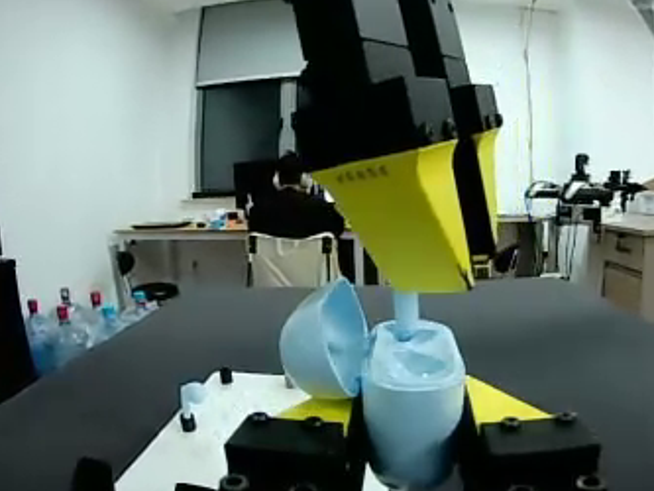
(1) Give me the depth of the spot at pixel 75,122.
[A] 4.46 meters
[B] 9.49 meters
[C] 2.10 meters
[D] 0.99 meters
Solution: C
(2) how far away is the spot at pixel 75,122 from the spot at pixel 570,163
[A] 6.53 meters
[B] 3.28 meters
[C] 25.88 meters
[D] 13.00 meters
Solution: B
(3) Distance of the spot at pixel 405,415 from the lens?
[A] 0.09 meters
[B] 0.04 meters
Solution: A
